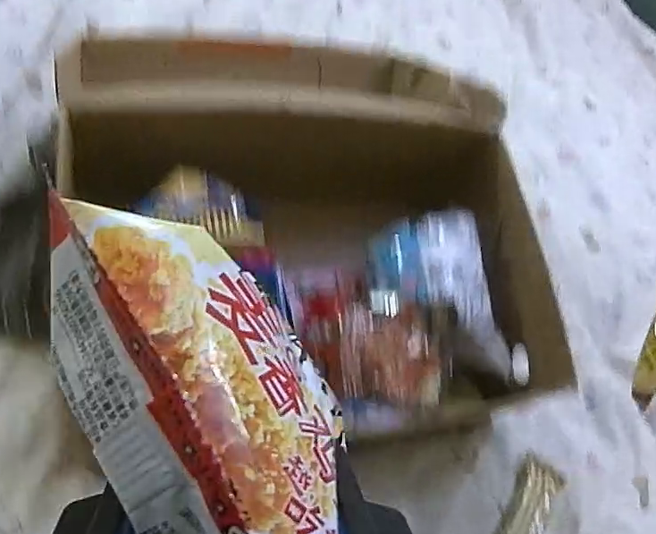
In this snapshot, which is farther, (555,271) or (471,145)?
(555,271)

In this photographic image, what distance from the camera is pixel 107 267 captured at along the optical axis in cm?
7.8

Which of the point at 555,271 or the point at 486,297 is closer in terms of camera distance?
the point at 486,297

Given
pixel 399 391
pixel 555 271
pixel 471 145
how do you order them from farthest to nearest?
1. pixel 555 271
2. pixel 471 145
3. pixel 399 391

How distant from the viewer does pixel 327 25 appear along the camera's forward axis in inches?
26.42

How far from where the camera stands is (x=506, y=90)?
26.28 inches

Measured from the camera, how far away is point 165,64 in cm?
43.7

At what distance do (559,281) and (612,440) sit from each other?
0.499 feet

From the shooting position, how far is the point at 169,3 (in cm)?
63.3

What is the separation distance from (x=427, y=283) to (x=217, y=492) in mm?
252

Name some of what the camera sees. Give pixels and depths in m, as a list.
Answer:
- open cardboard box (290, 122): 0.322 m
- patterned bedsheet (629, 103): 0.793 m
- gold wrapped bar (527, 514): 0.321 m

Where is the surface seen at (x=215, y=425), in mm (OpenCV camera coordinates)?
(-16, 23, 76)

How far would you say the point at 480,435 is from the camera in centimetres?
35.9

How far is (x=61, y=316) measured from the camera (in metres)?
0.08

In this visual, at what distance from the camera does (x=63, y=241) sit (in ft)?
0.26

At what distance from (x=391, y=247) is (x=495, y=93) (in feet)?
0.50

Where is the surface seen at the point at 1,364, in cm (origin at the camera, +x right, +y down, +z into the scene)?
(-20.7, 6.0, 30.4)

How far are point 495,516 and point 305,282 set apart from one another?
0.20 meters
